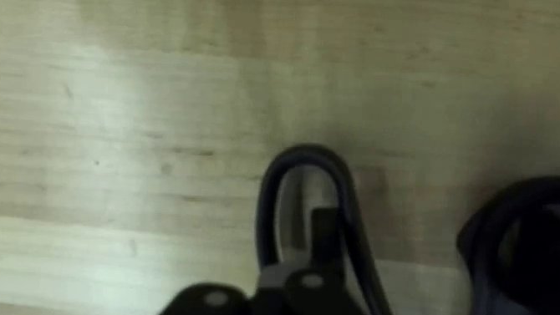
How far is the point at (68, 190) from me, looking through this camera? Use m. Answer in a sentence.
Looking through the camera, the point at (68, 190) is about 0.19 meters away.
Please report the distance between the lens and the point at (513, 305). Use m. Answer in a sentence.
Looking through the camera, the point at (513, 305) is about 0.16 meters away.
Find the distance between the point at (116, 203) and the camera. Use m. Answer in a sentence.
The depth of the point at (116, 203) is 0.19 meters.
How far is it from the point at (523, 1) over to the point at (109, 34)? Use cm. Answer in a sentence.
The segment joining the point at (523, 1) and the point at (109, 34) has a length of 12 centimeters.
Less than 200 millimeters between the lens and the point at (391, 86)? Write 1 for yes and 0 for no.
1
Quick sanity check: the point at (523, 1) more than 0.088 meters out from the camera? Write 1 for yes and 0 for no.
1
